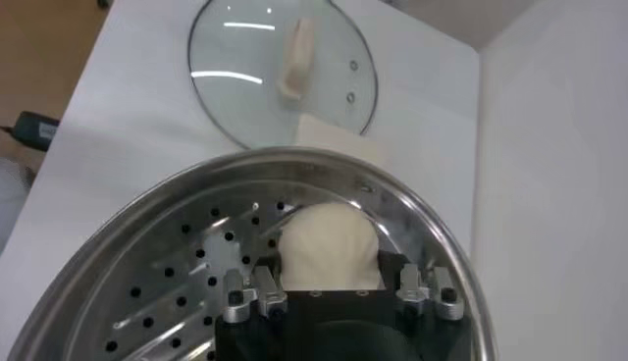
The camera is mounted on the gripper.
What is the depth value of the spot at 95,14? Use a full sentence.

The camera's distance to the spot at 95,14 comes out to 107.0 cm.

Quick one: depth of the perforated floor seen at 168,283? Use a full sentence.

The camera is separated from the perforated floor seen at 168,283 by 23.6 cm.

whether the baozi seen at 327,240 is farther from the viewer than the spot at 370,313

yep

